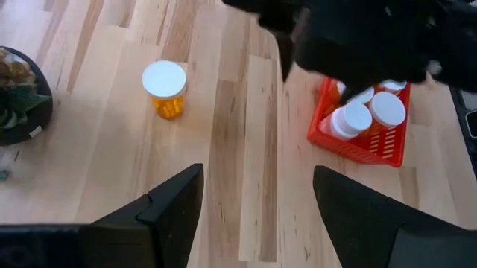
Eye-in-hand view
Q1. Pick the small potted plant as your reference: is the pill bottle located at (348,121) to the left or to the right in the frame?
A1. right

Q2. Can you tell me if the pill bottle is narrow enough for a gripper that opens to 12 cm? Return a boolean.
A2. true

